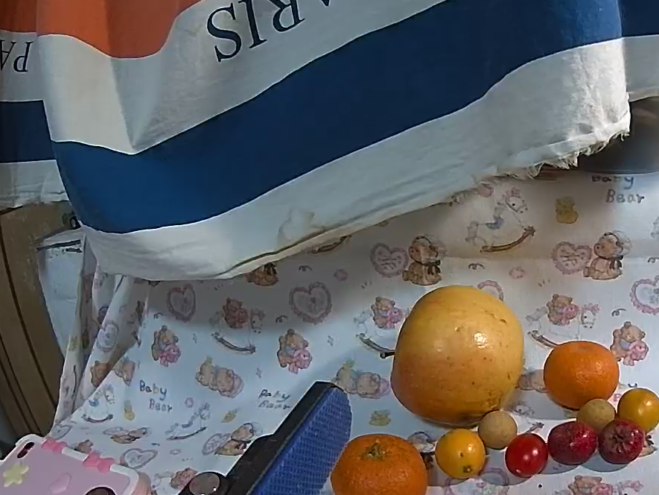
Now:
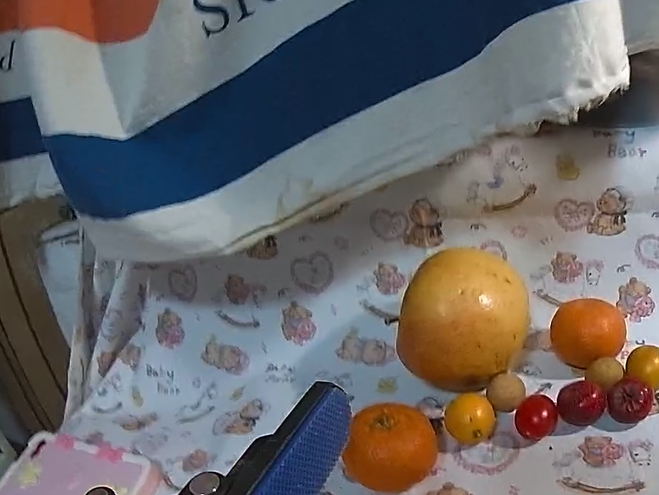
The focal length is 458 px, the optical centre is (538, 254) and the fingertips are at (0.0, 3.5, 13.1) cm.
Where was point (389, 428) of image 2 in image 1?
[380, 458]
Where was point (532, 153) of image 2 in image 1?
[532, 196]
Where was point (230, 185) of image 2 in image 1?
[233, 210]
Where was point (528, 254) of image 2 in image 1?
[525, 295]
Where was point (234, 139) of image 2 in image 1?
[240, 165]
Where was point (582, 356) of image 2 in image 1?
[575, 397]
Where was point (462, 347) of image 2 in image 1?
[457, 384]
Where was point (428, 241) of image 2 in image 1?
[426, 278]
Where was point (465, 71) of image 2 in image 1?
[469, 113]
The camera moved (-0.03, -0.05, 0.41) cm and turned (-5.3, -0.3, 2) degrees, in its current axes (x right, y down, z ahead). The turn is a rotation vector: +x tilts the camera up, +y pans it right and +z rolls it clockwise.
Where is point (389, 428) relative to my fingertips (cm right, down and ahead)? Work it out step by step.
In image 1: (380, 458)
Lens distortion: too large to triangulate
Depth by eye ≈ 20.1 cm
Right of the camera ≈ -7.2 cm
Down from the camera ≈ 8.4 cm
Offset = (right, down, depth) − fingertips = (-7.2, 8.4, 20.1) − (0.0, 3.5, 13.1) = (-7.2, 4.9, 7.0) cm
Between the fingers? no
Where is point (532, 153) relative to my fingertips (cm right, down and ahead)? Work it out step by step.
In image 1: (532, 196)
Lens distortion: small
Without the rotation = (532, 196) rotated by (5.3, 0.3, -2) degrees = (532, 153)
Disparity in x = 532 − 532 = 0 px, too small to triangulate
Depth by eye ≈ 30.6 cm
Right of the camera = (x − centre x) × depth / focal length = (532 − 538) × 30.6 / 458 = -0.4 cm
Down from the camera = (y − centre y) × depth / focal length = (153 − 254) × 30.6 / 458 = -6.7 cm
Offset = (right, down, depth) − fingertips = (-0.4, -6.7, 30.6) − (0.0, 3.5, 13.1) = (-0.4, -10.2, 17.5) cm
Between the fingers? no
